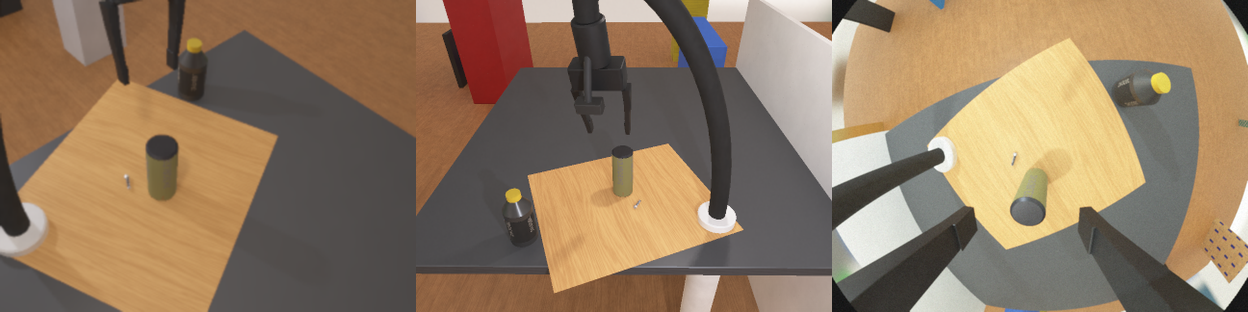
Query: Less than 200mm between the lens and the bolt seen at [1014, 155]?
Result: no
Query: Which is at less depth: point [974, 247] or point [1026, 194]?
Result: point [1026, 194]
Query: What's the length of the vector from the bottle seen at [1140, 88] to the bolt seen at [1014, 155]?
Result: 266mm
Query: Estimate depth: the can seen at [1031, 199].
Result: 197mm
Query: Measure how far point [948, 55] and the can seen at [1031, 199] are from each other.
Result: 1344mm
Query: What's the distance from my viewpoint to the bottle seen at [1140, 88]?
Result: 175mm
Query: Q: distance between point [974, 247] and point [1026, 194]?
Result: 396mm
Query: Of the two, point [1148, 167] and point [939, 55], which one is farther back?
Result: point [939, 55]
